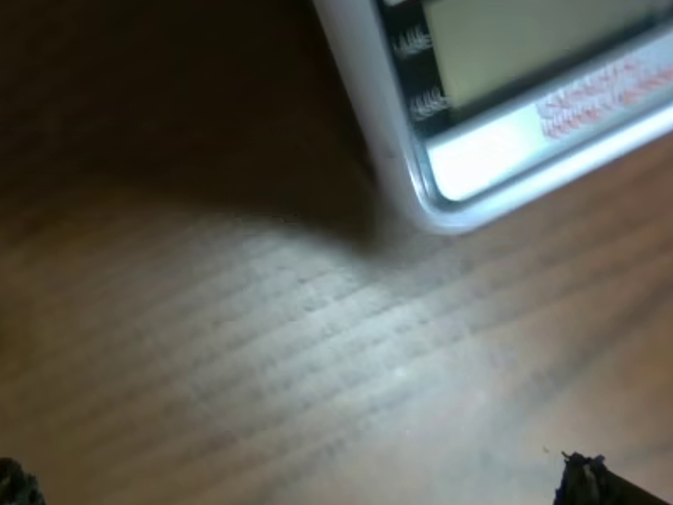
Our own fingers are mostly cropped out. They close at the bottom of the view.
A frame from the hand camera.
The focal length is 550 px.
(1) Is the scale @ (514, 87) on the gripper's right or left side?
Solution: Right.
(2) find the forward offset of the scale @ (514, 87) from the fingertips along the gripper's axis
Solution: 0.029 m.
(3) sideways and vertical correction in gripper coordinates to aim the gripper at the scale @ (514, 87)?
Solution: Right: 0.037 m, up: 0.064 m.
